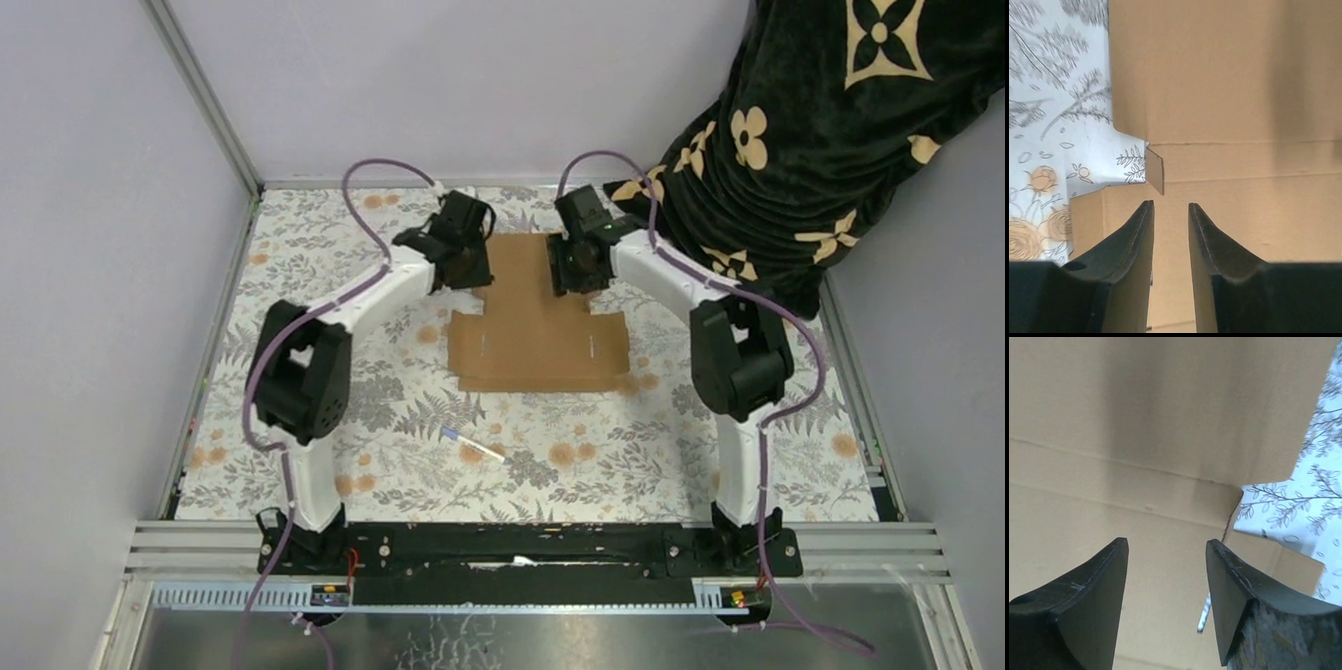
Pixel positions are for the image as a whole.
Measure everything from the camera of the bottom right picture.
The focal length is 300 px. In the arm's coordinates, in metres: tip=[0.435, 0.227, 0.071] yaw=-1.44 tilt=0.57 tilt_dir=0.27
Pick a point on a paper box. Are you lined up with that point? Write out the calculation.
Paper box: pixel (1079, 427)
Spot straight below the gripper: (1174, 509)
Offset right in the picture ≈ -0.059 m
Offset up in the picture ≈ 0.054 m
Picture right, in the arm's axes = (cos(yaw), sin(yaw)) = (cos(-1.44), sin(-1.44)) = (0.130, -0.991)
Picture up, in the arm's axes = (-sin(yaw), cos(yaw)) = (0.991, 0.130)
Move = offset right × picture right + offset up × picture up = -0.059 × (0.130, -0.991) + 0.054 × (0.991, 0.130) = (0.046, 0.065) m
New position = tip + move = (0.435, 0.227) + (0.046, 0.065) = (0.481, 0.292) m
Distance to move = √(0.046² + 0.065²) = 0.080 m
Lined up (within 0.02 m)? 0.080 ≥ 0.02, so no
